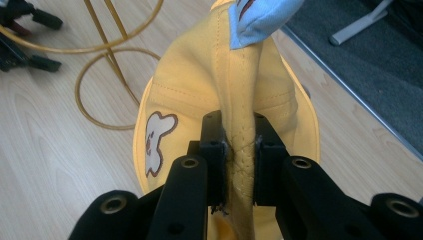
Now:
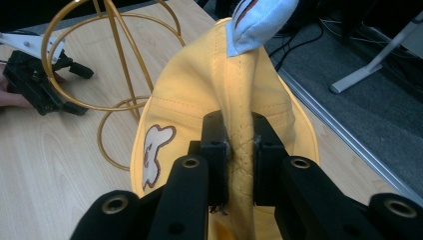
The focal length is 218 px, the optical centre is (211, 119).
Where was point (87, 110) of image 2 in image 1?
[60, 65]
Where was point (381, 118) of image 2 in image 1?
[381, 70]
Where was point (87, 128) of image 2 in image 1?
[62, 86]
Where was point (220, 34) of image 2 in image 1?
moved
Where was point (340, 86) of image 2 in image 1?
[341, 37]
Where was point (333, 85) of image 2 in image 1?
[333, 36]
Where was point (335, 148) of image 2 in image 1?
[336, 97]
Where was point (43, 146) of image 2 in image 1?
[14, 107]
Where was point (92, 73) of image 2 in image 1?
[61, 22]
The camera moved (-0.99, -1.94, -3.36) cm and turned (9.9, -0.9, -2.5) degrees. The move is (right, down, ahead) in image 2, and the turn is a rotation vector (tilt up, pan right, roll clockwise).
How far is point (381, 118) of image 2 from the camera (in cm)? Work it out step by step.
In image 1: (381, 70)
Lens distortion: small
Corrected for the turn = (381, 70) rotated by (-9.9, 0.9, 2.5) degrees = (384, 115)
Parallax in x = 384 - 381 = 3 px, too small to triangulate
Depth: about 129.5 cm
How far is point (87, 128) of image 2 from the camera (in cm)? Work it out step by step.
In image 1: (62, 86)
Lens distortion: small
Corrected for the turn = (62, 86) rotated by (-9.9, 0.9, 2.5) degrees = (70, 118)
Parallax in x = 70 - 87 = -17 px
Pixels from centre = 70 - 211 = -141 px
Depth = (focal length * move right - pixels from centre * move ahead) / parallax = (218 * (-0.99) - (-141) * (-3.36)) / (-17) = (-215.82 - 473.76) / (-17) = -689.58 / (-17) = 40.6 cm
